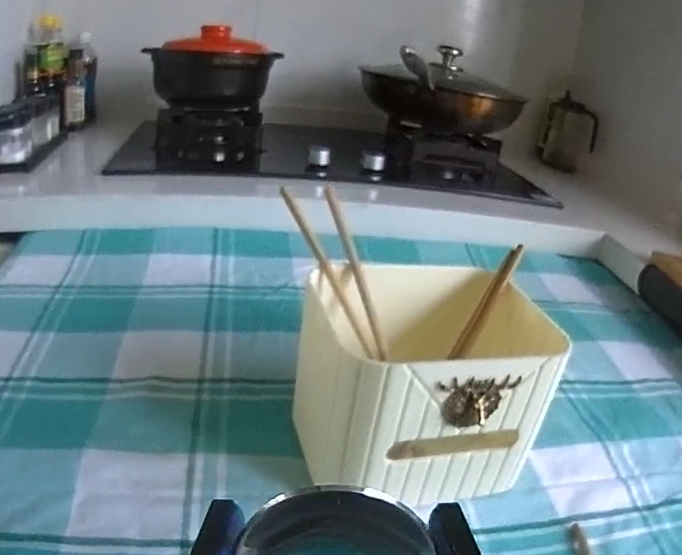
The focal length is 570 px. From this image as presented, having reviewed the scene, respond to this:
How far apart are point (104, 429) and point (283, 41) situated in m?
1.05

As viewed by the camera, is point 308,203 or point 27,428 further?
point 308,203

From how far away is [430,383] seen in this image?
31.9 cm

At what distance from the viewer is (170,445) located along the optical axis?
394mm

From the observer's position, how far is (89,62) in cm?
107.5

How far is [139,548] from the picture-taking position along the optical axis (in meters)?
0.31

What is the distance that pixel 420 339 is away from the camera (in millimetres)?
445

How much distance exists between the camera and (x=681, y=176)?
0.95 metres

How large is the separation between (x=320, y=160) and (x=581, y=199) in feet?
1.74

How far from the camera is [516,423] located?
358mm

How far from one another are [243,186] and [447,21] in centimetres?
77.0

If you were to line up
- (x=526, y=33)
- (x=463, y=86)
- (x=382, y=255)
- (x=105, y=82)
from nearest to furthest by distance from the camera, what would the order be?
(x=382, y=255) → (x=463, y=86) → (x=105, y=82) → (x=526, y=33)

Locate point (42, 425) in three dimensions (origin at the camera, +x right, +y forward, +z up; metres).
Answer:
(-0.236, 0.391, -0.108)

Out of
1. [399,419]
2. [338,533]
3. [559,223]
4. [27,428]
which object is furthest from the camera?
[559,223]

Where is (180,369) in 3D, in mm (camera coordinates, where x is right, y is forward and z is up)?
(-142, 481, -78)

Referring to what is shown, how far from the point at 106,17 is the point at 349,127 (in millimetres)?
615

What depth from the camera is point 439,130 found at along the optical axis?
1005 millimetres

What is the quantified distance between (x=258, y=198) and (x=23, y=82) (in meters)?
0.65

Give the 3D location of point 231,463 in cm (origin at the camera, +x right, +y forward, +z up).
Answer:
(-8.0, 38.8, -13.3)

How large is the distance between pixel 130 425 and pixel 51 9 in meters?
1.09

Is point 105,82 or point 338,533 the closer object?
point 338,533

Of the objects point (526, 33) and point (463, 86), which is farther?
point (526, 33)

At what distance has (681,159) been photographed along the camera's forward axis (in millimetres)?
951
